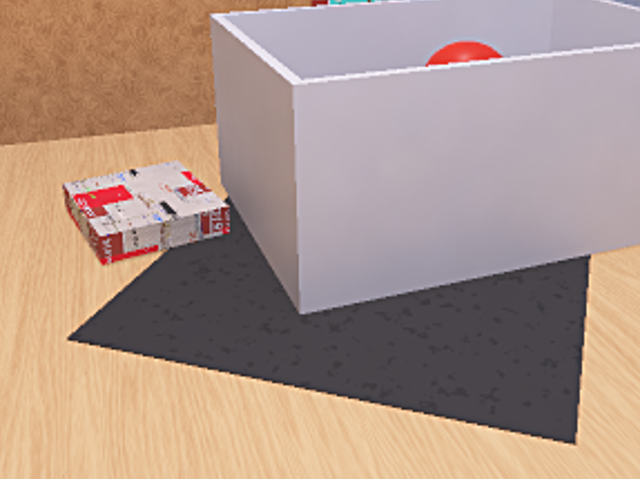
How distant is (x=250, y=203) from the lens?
2.228 feet

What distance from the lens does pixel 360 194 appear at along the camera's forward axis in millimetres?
554

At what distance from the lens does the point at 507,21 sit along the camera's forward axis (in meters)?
0.818

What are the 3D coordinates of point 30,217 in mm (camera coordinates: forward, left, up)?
(739, 265, 22)

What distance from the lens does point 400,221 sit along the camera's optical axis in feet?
1.884

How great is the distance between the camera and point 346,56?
775 mm

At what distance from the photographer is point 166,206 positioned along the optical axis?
686mm

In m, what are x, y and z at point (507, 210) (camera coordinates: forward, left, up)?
(0.602, -0.142, 0.023)

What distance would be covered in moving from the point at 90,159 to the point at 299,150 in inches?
16.55

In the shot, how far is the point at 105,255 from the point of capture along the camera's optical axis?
648 mm

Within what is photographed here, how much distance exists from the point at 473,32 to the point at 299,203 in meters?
0.374

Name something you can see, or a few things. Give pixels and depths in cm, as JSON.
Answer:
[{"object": "box", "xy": [143, 210], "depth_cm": 67.9}]

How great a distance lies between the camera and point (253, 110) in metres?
0.618
